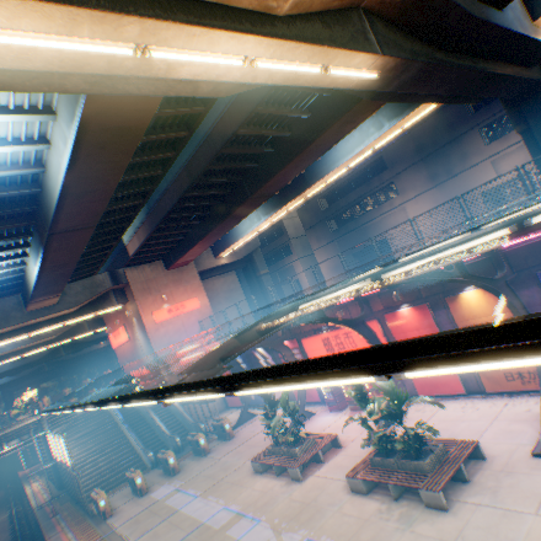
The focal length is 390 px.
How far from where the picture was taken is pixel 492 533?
946 cm

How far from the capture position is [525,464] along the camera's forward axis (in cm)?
1129

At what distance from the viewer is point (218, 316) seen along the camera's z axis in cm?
4245

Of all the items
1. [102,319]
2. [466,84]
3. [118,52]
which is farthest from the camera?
[102,319]

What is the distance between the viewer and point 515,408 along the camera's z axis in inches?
572

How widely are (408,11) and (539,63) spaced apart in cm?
1327

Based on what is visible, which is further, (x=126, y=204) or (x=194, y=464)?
(x=194, y=464)

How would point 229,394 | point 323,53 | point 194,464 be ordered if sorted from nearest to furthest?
point 229,394
point 323,53
point 194,464

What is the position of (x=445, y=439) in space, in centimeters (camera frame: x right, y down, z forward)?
(609, 579, 1340)

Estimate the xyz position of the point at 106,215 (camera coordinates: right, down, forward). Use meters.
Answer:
(-9.34, -3.23, 23.28)

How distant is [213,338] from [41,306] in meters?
26.2

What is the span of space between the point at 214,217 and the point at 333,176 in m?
9.02

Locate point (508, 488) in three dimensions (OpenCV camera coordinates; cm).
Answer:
(660, 599, 1065)

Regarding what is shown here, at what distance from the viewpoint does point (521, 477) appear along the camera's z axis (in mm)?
10825

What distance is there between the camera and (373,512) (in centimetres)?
1239

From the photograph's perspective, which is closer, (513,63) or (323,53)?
(323,53)

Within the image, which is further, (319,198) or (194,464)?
(319,198)

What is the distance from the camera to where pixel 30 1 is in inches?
224

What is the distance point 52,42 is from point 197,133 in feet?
49.6

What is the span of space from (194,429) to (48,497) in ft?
42.4

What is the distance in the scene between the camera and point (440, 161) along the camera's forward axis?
35.9 metres

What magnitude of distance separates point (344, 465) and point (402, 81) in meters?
14.8

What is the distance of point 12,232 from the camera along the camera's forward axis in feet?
67.7
